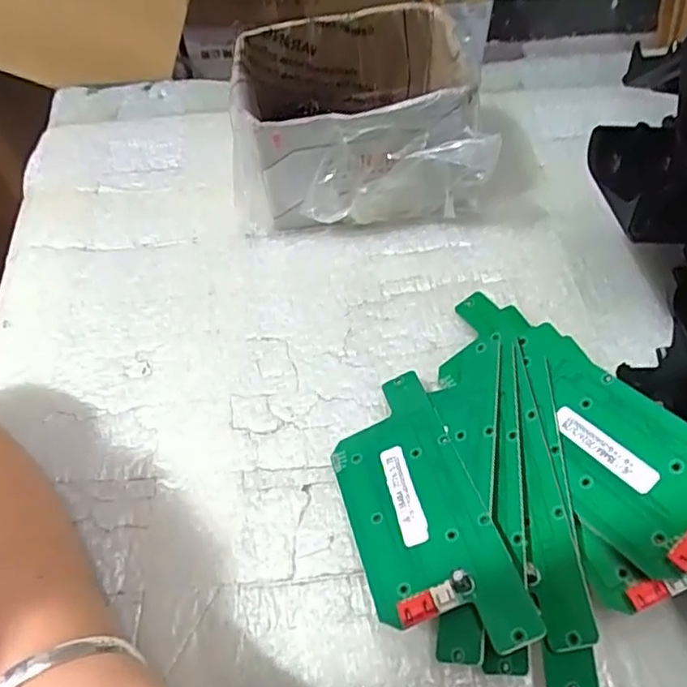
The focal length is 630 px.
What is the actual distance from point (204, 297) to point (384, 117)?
0.136 m

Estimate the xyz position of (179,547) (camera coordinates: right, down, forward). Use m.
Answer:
(-0.072, 0.090, 0.277)

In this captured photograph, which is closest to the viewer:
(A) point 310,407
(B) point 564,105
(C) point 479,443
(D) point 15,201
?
(C) point 479,443

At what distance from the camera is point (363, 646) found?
0.253 metres

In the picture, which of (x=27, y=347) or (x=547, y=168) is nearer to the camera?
(x=27, y=347)

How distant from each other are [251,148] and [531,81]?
9.55 inches

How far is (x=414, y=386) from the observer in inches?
12.29

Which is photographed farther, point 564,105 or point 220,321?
point 564,105

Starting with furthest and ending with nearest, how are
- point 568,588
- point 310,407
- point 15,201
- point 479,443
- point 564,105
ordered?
point 15,201
point 564,105
point 310,407
point 479,443
point 568,588

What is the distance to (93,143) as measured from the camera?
1.387 ft

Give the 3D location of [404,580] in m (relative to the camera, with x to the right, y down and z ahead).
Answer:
(0.024, 0.092, 0.242)

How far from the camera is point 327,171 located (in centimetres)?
34.1

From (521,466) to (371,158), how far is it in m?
0.183

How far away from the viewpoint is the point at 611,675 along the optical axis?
0.245 m

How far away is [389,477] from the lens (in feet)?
0.904

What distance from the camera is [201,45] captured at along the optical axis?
4.872 feet

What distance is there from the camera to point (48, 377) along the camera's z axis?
12.73 inches

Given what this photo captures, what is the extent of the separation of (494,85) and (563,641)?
1.221 ft

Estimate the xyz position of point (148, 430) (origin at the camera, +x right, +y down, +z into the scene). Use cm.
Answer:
(-9.6, 4.3, 30.8)

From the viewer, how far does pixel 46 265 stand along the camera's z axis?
0.366 metres

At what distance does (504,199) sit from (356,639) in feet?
0.864

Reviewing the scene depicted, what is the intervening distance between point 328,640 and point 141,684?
0.310 ft

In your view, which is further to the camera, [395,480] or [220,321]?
[220,321]
